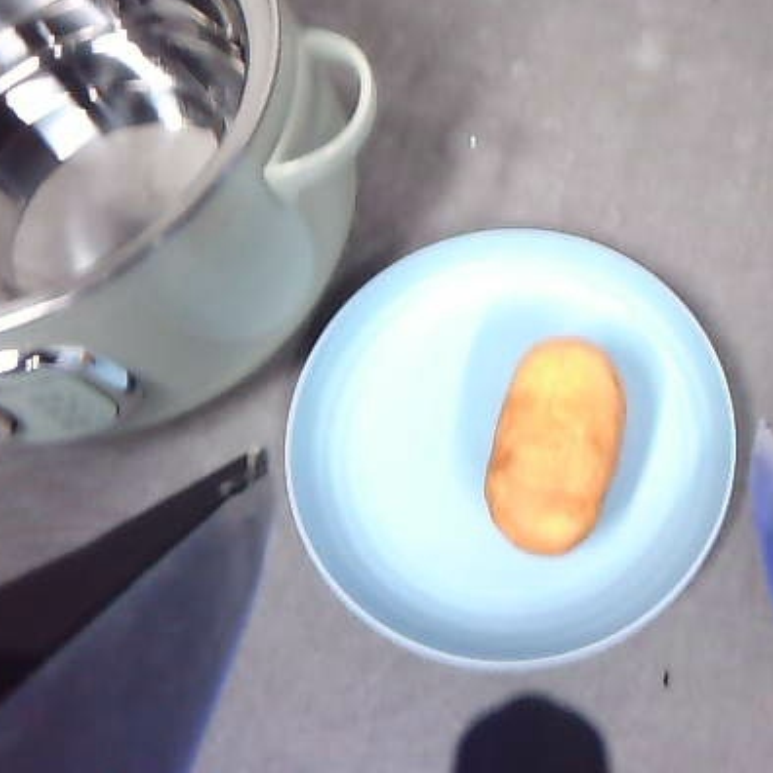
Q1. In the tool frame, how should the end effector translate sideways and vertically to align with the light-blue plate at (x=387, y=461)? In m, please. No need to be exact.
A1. left by 0.06, down by 0.14

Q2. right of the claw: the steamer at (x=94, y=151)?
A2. No.

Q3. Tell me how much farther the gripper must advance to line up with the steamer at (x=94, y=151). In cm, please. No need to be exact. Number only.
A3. 35

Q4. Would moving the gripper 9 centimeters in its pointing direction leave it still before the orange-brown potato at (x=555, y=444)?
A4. Yes.

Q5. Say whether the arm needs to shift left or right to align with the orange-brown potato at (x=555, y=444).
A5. right

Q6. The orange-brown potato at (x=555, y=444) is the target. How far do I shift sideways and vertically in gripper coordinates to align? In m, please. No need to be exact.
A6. right by 0.02, down by 0.11

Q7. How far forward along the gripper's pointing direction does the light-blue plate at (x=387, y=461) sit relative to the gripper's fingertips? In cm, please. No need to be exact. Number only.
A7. 24

